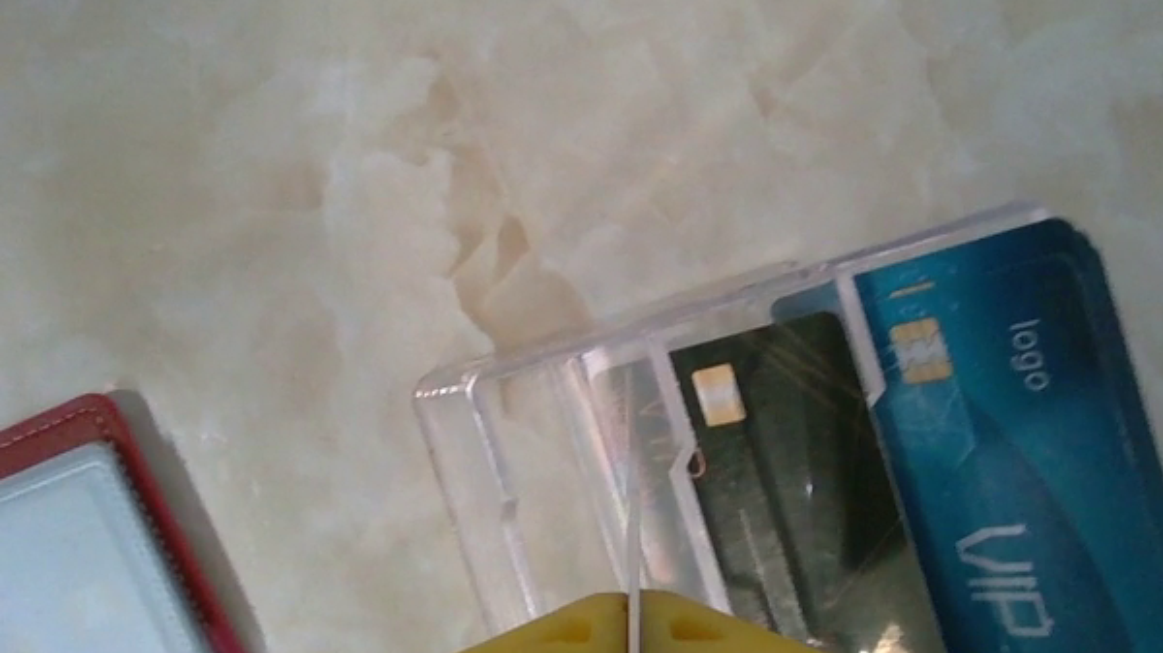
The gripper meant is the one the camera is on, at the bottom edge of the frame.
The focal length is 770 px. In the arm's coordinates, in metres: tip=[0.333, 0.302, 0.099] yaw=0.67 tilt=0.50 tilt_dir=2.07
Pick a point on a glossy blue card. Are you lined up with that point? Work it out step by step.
Glossy blue card: pixel (1028, 531)
Going straight down, the gripper lands at: (588, 511)
Error right in the picture ≈ 0.071 m
Error up in the picture ≈ 0.005 m (measured in the arm's xy plane; from this camera angle, the point appears below the landing spot)
Picture right, in the arm's axes = (cos(yaw), sin(yaw)) = (cos(0.67), sin(0.67)) = (0.784, 0.621)
Picture up, in the arm's axes = (-sin(yaw), cos(yaw)) = (-0.621, 0.784)
Move = error right × picture right + error up × picture up = 0.071 × (0.784, 0.621) + 0.005 × (-0.621, 0.784) = (0.053, 0.048) m
New position = tip + move = (0.333, 0.302) + (0.053, 0.048) = (0.386, 0.350) m
Distance to move = √(0.053² + 0.048²) = 0.072 m
Lined up (within 0.02 m)? 0.072 ≥ 0.02, so no
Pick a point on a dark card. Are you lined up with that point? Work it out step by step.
Dark card: pixel (776, 473)
Going straight down, the gripper lands at: (588, 511)
Error right in the picture ≈ 0.030 m
Error up in the picture ≈ 0.014 m
Picture right, in the arm's axes = (cos(yaw), sin(yaw)) = (cos(0.67), sin(0.67)) = (0.784, 0.621)
Picture up, in the arm's axes = (-sin(yaw), cos(yaw)) = (-0.621, 0.784)
Move = error right × picture right + error up × picture up = 0.030 × (0.784, 0.621) + 0.014 × (-0.621, 0.784) = (0.015, 0.030) m
New position = tip + move = (0.333, 0.302) + (0.015, 0.030) = (0.348, 0.332) m
Distance to move = √(0.015² + 0.030²) = 0.034 m
Lined up (within 0.02 m)? 0.034 ≥ 0.02, so no
